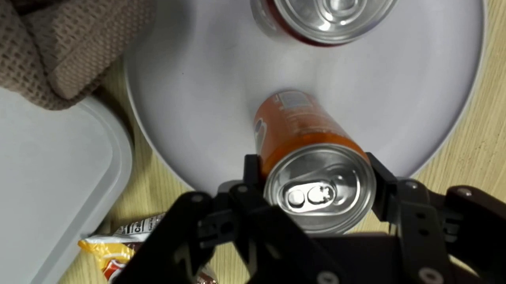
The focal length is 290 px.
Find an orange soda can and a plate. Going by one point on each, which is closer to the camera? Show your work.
Orange soda can: at (304, 122), depth ≈ 15.6 cm
Plate: at (198, 130), depth ≈ 23.4 cm
Depths: 15.6 < 23.4
Answer: orange soda can
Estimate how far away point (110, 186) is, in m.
0.234
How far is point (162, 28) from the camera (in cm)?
20.3
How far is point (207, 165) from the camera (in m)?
0.245
